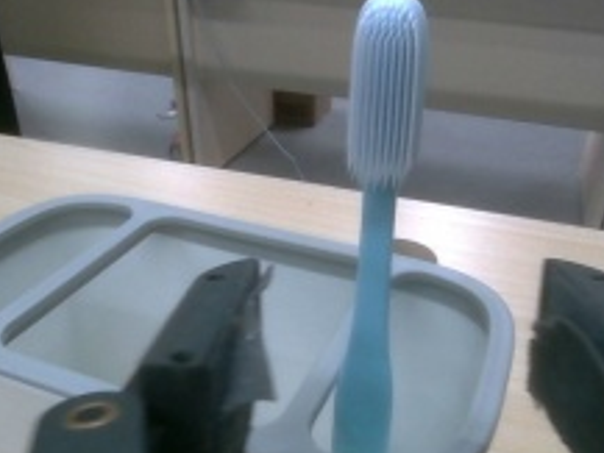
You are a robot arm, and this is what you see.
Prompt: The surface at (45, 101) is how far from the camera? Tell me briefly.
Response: The surface at (45, 101) sits about 2.55 metres away.

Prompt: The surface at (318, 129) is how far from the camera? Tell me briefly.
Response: The surface at (318, 129) sits about 2.24 metres away.

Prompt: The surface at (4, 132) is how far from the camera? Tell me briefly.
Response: The surface at (4, 132) sits about 1.34 metres away.

